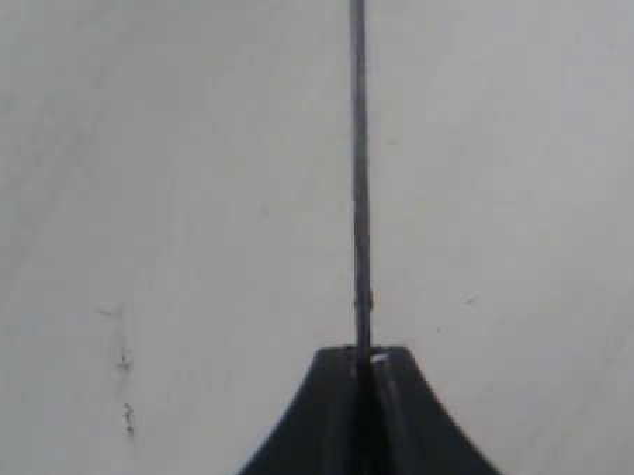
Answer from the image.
> Is the spot at pixel 480,197 nearer than 42 cm to the camera or not? True or false?
true
> Report the depth value at the spot at pixel 328,156.
The depth is 24.7 cm.
> Determine the distance from the spot at pixel 104,125 to the spot at pixel 302,189.
Roughly 7.8 cm.
> What distance separates the spot at pixel 475,110 from the camera?
That's 23.2 cm.
> What is the distance between the camera and the spot at pixel 72,409?
Roughly 29.4 cm.
> Let me know the depth of the spot at pixel 302,189.
25.2 cm.
> please estimate depth for the spot at pixel 104,125
Depth: 26.1 cm.
